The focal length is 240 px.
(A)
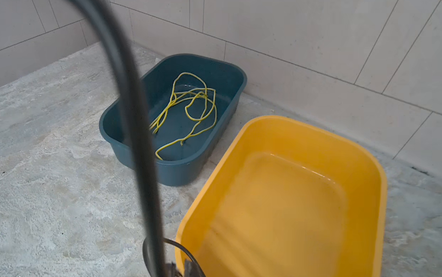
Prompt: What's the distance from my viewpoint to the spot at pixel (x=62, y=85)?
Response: That's 47.7 cm.

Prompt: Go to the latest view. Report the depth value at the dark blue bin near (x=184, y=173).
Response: It's about 30.7 cm away.

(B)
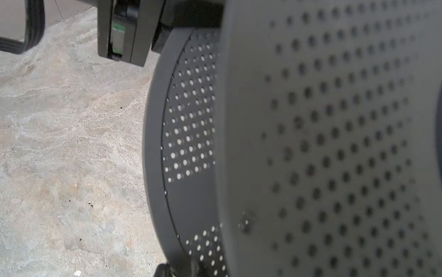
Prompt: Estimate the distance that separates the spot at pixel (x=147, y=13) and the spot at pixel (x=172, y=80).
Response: I'd say 2.8 cm.

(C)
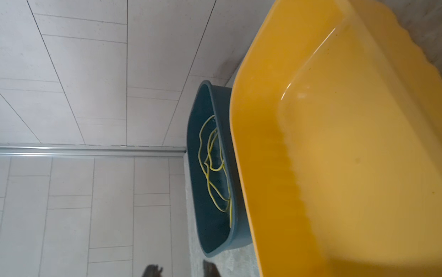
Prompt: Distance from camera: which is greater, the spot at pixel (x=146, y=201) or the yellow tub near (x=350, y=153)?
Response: The spot at pixel (x=146, y=201) lies farther out.

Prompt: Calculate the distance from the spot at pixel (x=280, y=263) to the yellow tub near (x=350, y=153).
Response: approx 10.8 cm

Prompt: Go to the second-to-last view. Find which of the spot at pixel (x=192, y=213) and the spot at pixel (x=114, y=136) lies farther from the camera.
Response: The spot at pixel (x=114, y=136) sits farther back.

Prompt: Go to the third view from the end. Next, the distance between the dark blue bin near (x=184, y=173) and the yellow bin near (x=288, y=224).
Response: My estimate is 14.0 cm.

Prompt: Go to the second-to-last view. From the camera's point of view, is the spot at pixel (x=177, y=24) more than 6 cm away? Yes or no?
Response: yes

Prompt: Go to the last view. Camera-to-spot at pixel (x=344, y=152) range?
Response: About 22.4 cm from the camera.

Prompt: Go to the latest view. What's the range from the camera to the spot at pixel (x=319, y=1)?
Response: Close to 20.4 cm.

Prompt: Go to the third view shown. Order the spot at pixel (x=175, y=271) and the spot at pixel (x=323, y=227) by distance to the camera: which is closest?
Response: Closer: the spot at pixel (x=323, y=227)

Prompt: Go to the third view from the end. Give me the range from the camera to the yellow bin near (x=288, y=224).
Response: It's roughly 31.3 cm from the lens.

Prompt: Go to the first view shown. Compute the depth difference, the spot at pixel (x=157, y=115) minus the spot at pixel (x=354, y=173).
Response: Around 9.3 cm deeper.

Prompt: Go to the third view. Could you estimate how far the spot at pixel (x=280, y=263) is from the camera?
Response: About 22.8 cm from the camera.

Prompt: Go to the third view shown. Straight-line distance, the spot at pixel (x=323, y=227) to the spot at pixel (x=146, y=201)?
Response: Best guess: 64.0 cm.

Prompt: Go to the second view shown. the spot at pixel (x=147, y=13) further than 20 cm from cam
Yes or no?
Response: no

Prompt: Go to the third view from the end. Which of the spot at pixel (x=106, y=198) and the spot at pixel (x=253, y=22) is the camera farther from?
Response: The spot at pixel (x=253, y=22), I'd say.

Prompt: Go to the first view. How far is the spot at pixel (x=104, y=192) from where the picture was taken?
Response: Looks like 31.8 cm.

